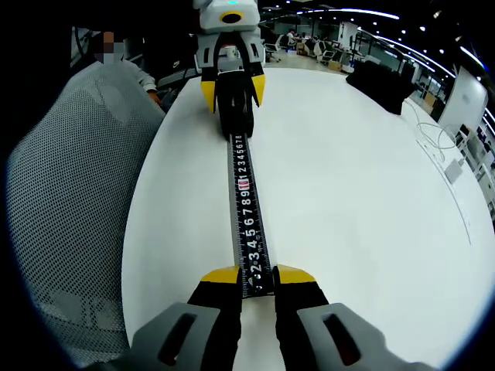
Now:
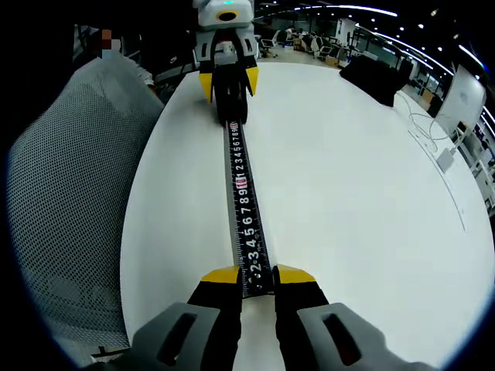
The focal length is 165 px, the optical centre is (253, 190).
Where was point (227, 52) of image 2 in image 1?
[231, 57]
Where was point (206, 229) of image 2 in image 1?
[209, 252]
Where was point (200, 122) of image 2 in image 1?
[203, 133]
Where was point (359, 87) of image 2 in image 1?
[365, 94]
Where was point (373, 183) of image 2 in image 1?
[383, 199]
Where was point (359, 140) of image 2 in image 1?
[368, 152]
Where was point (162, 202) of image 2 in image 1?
[163, 221]
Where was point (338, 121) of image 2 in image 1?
[346, 132]
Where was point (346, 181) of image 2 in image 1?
[356, 198]
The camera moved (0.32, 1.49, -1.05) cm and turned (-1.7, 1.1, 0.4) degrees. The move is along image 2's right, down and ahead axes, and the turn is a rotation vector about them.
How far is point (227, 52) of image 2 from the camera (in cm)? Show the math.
Match in image 1: (231, 57)
Lens distortion: too large to triangulate
Estimated depth ≈ 85.5 cm
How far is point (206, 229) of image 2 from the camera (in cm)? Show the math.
Match in image 1: (209, 252)
Lens distortion: too large to triangulate
Estimated depth ≈ 14.8 cm
